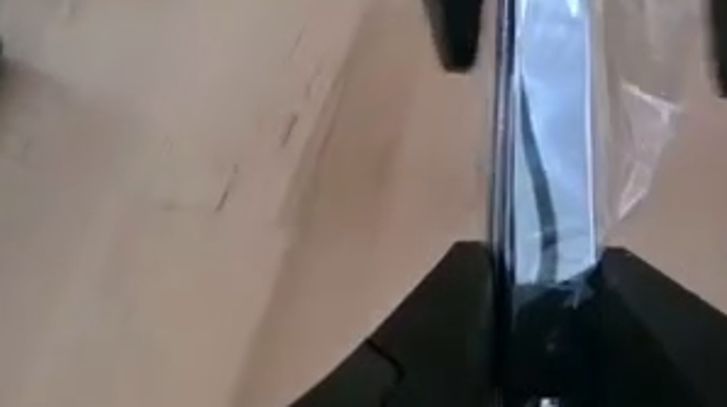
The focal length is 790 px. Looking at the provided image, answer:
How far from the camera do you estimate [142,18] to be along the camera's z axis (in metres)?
0.24

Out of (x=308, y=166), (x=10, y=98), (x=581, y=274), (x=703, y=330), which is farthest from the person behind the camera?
(x=10, y=98)

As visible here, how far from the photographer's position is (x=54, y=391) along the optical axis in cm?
20.3

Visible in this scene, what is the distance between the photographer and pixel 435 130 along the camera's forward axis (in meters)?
0.21

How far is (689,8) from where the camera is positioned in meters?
0.21

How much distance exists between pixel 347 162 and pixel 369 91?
0.072 ft

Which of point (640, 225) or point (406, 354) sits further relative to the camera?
point (640, 225)

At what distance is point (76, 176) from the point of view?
0.22 m

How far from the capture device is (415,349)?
7.6 cm

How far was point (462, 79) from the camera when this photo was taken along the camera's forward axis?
216 millimetres

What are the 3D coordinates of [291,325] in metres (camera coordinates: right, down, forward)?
(-0.017, 0.029, 0.199)

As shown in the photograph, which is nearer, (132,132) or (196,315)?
(196,315)

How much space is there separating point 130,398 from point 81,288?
3.2cm

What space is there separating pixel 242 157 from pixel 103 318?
53 millimetres

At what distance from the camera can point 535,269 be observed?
3.89 inches

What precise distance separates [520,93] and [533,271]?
0.02 m

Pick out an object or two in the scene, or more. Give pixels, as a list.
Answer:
- clear wrapper (537, 93)

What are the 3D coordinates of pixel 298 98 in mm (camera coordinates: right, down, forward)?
(-17, -29, 222)
